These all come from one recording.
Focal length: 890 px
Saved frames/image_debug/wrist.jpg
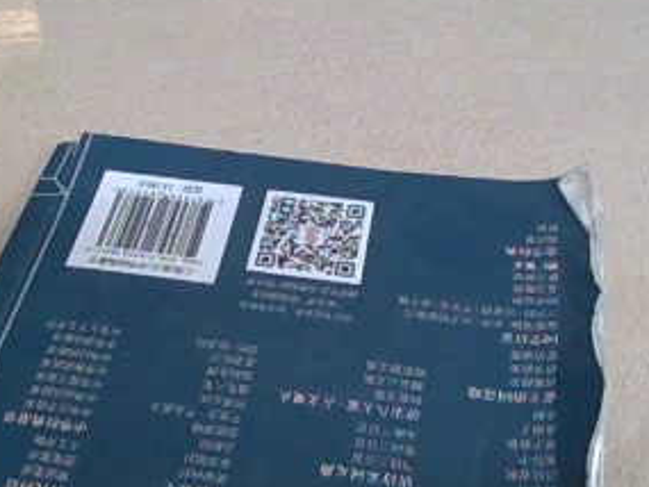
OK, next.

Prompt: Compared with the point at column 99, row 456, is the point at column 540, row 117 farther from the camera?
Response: yes

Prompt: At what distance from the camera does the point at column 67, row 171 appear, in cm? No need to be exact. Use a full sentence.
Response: In camera coordinates, the point at column 67, row 171 has a depth of 22 centimetres.

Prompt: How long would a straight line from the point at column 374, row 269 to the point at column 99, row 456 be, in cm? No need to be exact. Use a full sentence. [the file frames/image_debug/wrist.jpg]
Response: The vector from the point at column 374, row 269 to the point at column 99, row 456 has a length of 7 centimetres.

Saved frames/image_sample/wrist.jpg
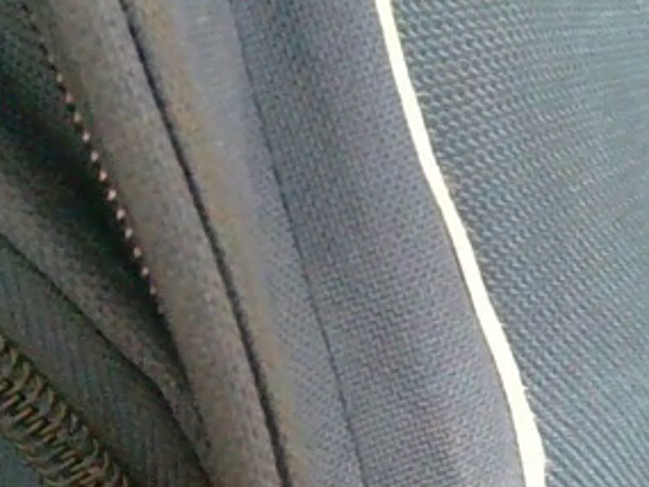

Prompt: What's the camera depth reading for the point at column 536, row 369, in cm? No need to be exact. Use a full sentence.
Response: The distance from the camera to the point at column 536, row 369 is 13 centimetres.

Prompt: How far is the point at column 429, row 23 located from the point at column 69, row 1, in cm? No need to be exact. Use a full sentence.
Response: The 3D distance between the point at column 429, row 23 and the point at column 69, row 1 comes to 6 centimetres.

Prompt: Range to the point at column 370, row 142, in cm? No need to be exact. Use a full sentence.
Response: From the viewpoint of this photo, the point at column 370, row 142 is 10 centimetres away.

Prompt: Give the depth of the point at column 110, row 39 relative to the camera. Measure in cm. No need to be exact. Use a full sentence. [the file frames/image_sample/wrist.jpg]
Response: Along the camera's viewing axis, the point at column 110, row 39 is 6 centimetres out.

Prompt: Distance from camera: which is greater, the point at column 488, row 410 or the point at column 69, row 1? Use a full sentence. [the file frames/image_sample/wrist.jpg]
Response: For the point at column 488, row 410 versus the point at column 69, row 1, the deeper object is the point at column 488, row 410.

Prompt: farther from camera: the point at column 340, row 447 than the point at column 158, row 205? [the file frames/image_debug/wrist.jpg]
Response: no

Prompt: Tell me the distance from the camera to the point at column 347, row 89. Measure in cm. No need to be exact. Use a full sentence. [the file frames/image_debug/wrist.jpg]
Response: Relative to the camera, the point at column 347, row 89 sits at a depth of 25 centimetres.

